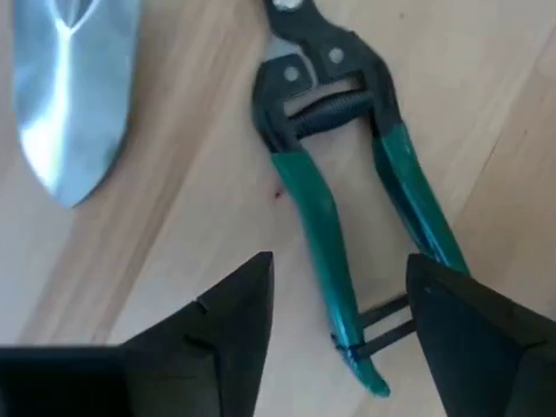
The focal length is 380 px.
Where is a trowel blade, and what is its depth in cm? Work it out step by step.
Location: (68, 94)
Edges: (14, 102), (129, 104)
Span in the image = √((129 - 14)² + (104 - 102)²) = 115 px
Physical span ≈ 3.1 cm
Depth = focal length × physical span / span in the image = 380 × 3.1 / 115 = 10.2 cm
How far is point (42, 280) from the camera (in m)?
0.113
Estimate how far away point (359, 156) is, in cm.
12.9
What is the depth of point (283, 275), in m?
0.129
